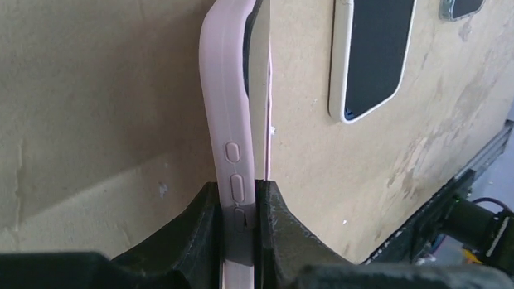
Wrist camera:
Work out how far the gripper fingertips are from the pink case near (230, 120). Tell me briefly.
Around 6.1 centimeters to the pink case near (230, 120).
